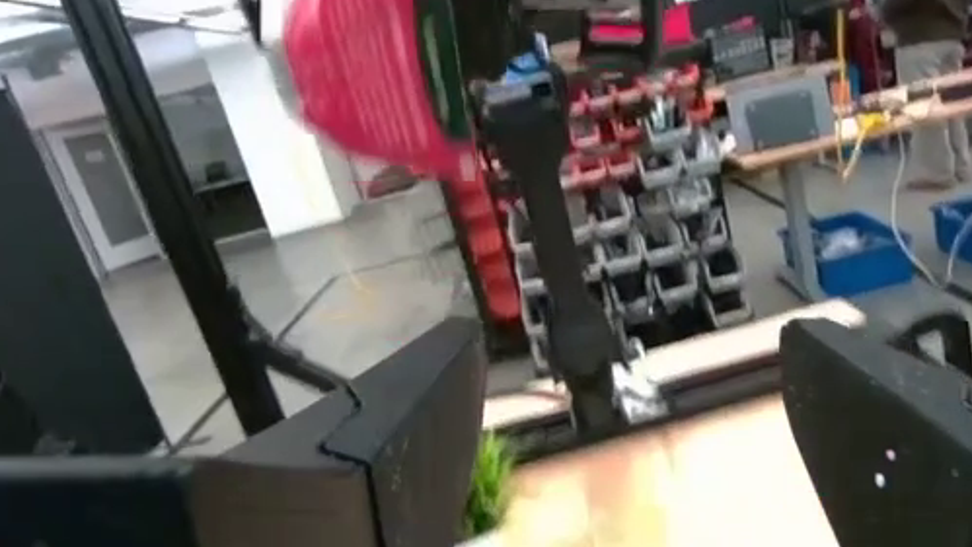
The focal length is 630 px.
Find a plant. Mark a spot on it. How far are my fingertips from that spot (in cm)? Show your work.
Where the fingertips would meet: at (634, 332), depth ~ 10.9 cm
Plant: at (493, 464), depth ~ 55.8 cm
Ahead = object depth - fingertip depth = 55.8 - 10.9 = 44.9 cm
Right of the fingertips ~ -8.1 cm
Down from the fingertips ~ 19.3 cm
Total distance = sqrt(ahead**2 + right**2 + down**2) = sqrt(44.9**2 + (-8.1)**2 + 19.3**2) = 49.5 cm
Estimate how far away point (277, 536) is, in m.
0.043
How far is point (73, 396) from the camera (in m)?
2.600
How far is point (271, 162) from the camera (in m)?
5.119
